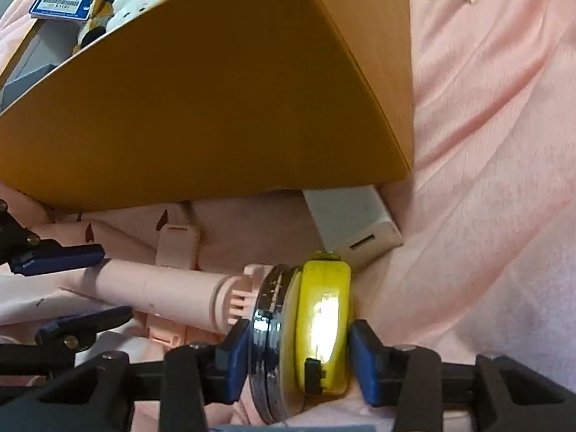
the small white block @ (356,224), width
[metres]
about 0.033 metres
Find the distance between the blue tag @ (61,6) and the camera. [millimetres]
about 270 millimetres
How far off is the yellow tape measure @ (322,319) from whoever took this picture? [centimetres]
about 14.5 centimetres
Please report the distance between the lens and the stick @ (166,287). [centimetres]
about 19.3 centimetres
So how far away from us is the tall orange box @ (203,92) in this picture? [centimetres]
about 13.3 centimetres
